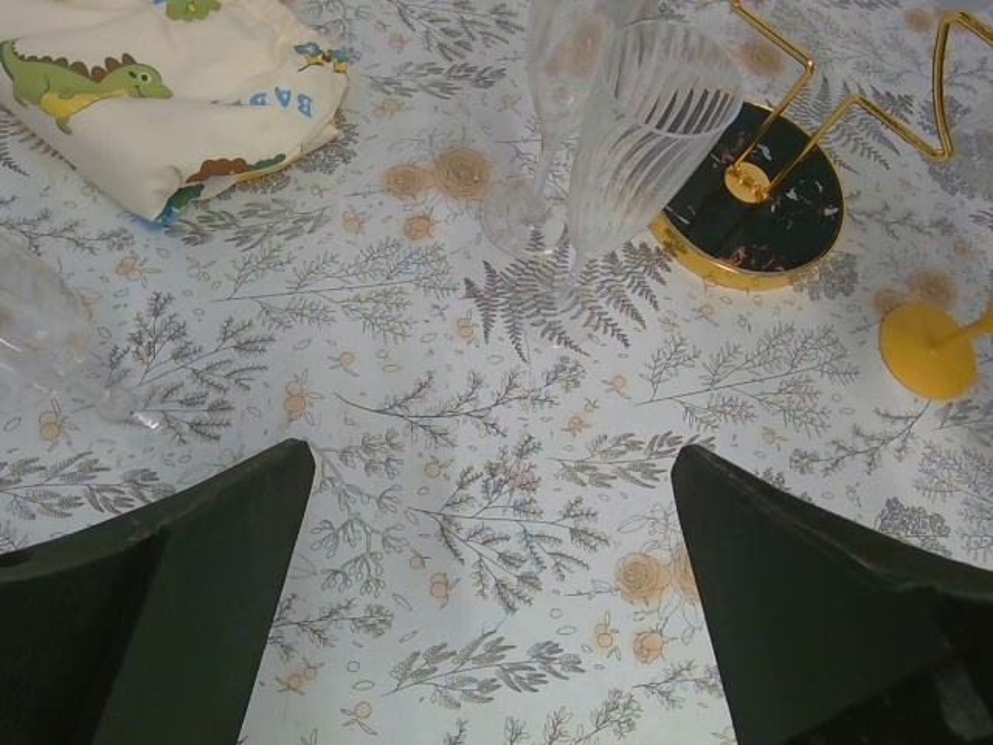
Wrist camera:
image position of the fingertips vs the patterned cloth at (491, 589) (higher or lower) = higher
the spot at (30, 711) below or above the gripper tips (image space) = below
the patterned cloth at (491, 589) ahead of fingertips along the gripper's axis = 2.0in
